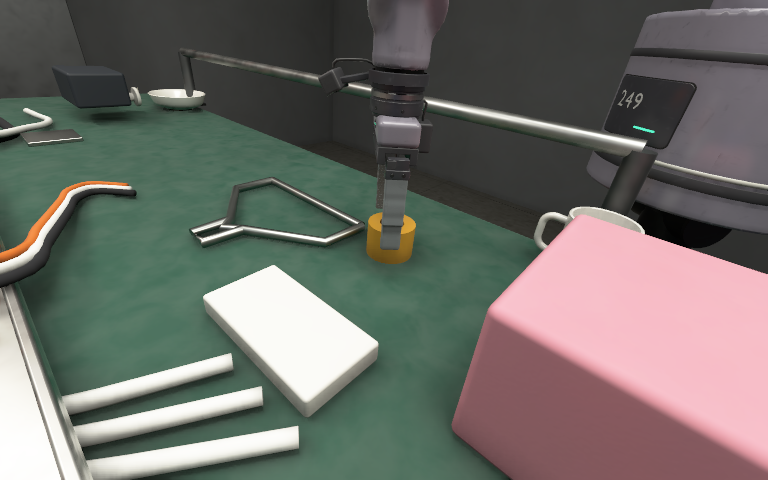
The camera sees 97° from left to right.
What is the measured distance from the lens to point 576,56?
2.071 m

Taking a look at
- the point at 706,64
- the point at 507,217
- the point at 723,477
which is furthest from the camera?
the point at 507,217

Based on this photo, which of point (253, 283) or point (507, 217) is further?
point (507, 217)

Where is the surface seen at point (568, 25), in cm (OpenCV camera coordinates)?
(111.1, -129.1, 204.6)

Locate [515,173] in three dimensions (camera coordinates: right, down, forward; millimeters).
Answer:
(988, -500, 2553)

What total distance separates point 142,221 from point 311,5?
318.4 centimetres

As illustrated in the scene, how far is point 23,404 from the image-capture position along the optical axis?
0.808 feet

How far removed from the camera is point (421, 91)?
1.255ft

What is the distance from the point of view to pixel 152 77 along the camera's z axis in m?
2.330

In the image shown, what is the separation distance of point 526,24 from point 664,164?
217.1 centimetres

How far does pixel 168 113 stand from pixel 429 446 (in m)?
1.324

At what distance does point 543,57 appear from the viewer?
2.186 metres

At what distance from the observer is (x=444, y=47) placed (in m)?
2.590

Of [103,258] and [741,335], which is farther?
[103,258]

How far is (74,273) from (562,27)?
2.581m

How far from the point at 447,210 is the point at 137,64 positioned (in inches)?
102.25

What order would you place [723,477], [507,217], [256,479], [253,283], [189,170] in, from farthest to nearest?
1. [507,217]
2. [189,170]
3. [253,283]
4. [256,479]
5. [723,477]

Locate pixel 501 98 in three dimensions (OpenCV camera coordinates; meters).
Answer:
(0.844, -1.016, 2.440)

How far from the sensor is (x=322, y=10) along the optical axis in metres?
3.075

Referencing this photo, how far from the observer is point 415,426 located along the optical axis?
0.288m

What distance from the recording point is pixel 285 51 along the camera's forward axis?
116.72 inches

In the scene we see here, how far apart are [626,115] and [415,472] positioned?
1.987ft

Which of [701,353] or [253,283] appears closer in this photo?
[701,353]
